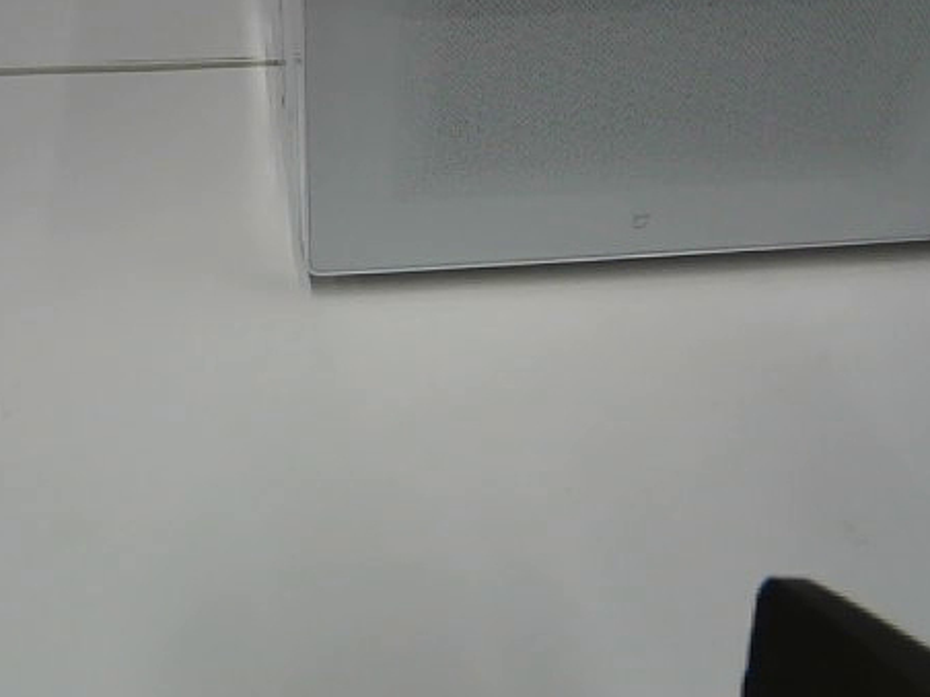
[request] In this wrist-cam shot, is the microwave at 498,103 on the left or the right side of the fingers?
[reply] For the microwave at 498,103, it's right.
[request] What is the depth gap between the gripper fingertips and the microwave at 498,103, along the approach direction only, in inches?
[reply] It's 13.5 inches.
